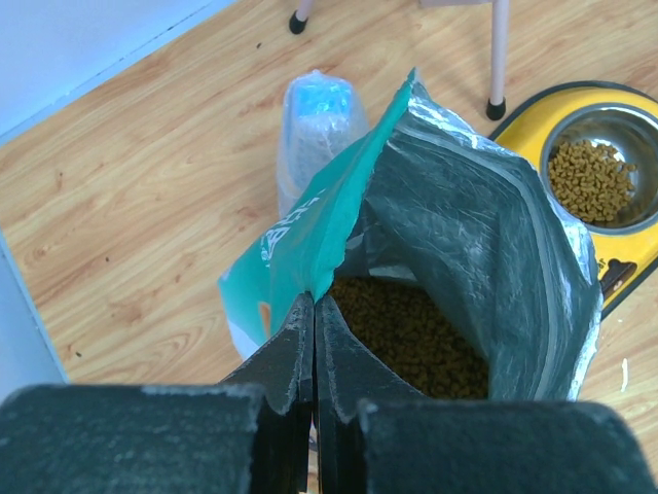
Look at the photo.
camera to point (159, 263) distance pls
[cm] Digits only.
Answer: 52.2
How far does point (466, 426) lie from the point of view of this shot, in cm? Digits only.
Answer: 3.3
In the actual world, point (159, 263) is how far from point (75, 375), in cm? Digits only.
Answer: 16.8
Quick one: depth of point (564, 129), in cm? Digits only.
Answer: 45.3
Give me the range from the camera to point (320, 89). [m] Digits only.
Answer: 0.307
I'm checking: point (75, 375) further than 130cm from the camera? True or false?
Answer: false
